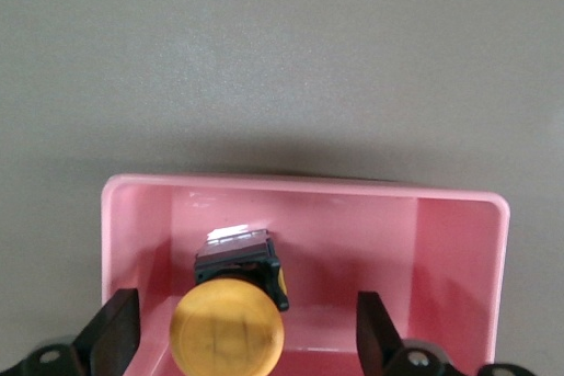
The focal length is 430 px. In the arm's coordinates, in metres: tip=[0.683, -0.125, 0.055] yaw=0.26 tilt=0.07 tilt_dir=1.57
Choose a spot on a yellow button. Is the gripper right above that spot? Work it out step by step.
Yellow button: pixel (227, 330)
Spot straight below the gripper: (252, 306)
Error right in the image ≈ -0.008 m
Error up in the image ≈ 0.002 m
Image right, in the arm's axes = (cos(yaw), sin(yaw)) = (cos(0.26), sin(0.26)) = (0.966, 0.257)
Image up, in the arm's axes = (-sin(yaw), cos(yaw)) = (-0.257, 0.966)
Move = error right × image right + error up × image up = -0.008 × (0.966, 0.257) + 0.002 × (-0.257, 0.966) = (-0.008, 0.000) m
Goal = tip + move = (0.683, -0.125) + (-0.008, 0.000) = (0.675, -0.125) m
Distance to move = √((-0.008)² + 0.000²) = 0.008 m
Lined up (within 0.02 m)? 0.008 < 0.02, so yes
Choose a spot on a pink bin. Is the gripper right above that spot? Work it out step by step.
Pink bin: pixel (426, 248)
Spot straight below the gripper: (252, 306)
Error right in the image ≈ 0.084 m
Error up in the image ≈ 0.009 m
Image right, in the arm's axes = (cos(yaw), sin(yaw)) = (cos(0.26), sin(0.26)) = (0.966, 0.257)
Image up, in the arm's axes = (-sin(yaw), cos(yaw)) = (-0.257, 0.966)
Move = error right × image right + error up × image up = 0.084 × (0.966, 0.257) + 0.009 × (-0.257, 0.966) = (0.079, 0.030) m
Goal = tip + move = (0.683, -0.125) + (0.079, 0.030) = (0.762, -0.095) m
Distance to move = √(0.079² + 0.030²) = 0.085 m
Lined up (within 0.02 m)? 0.085 ≥ 0.02, so no
